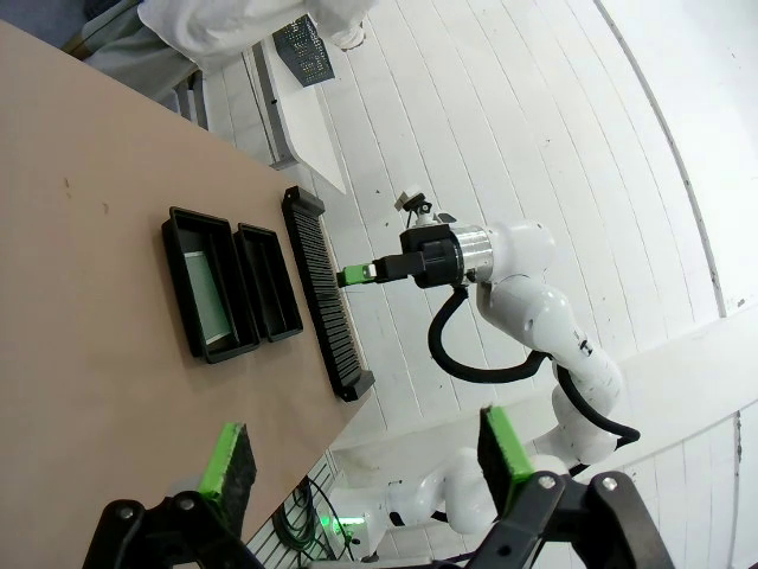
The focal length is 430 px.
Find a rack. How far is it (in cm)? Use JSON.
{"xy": [321, 286], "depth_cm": 95.0}
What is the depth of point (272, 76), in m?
1.19
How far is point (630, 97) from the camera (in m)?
1.84
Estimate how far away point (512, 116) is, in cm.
200.4
